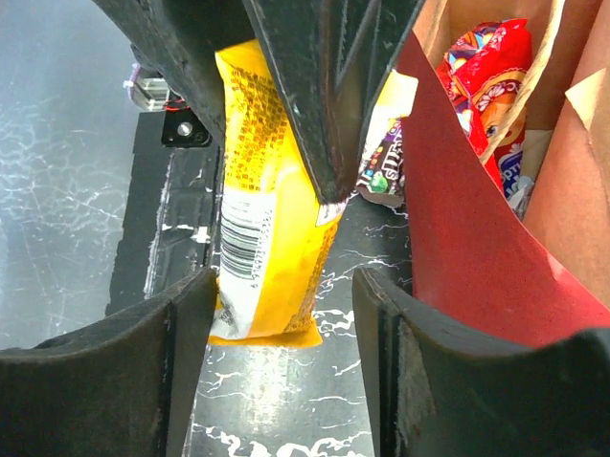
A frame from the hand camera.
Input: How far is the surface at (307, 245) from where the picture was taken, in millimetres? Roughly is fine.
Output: 121 millimetres
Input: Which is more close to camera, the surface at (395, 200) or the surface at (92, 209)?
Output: the surface at (395, 200)
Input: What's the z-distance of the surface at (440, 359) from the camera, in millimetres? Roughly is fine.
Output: 62 millimetres
